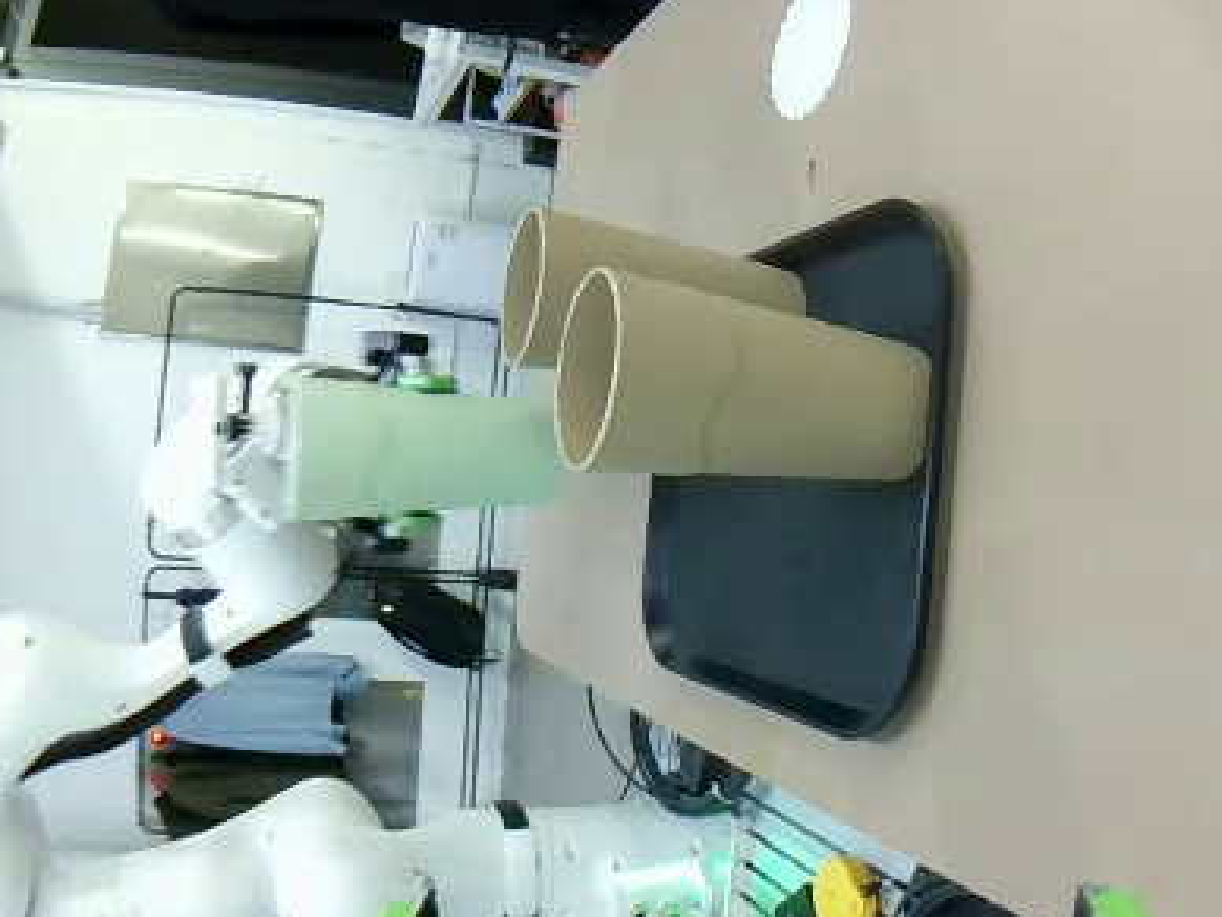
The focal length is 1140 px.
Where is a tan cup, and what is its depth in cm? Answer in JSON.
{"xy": [678, 382], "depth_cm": 44.4}
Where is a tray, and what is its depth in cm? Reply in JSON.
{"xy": [788, 587], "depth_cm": 63.3}
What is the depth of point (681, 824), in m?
1.038
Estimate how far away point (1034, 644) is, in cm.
44.6
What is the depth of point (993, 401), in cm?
47.8
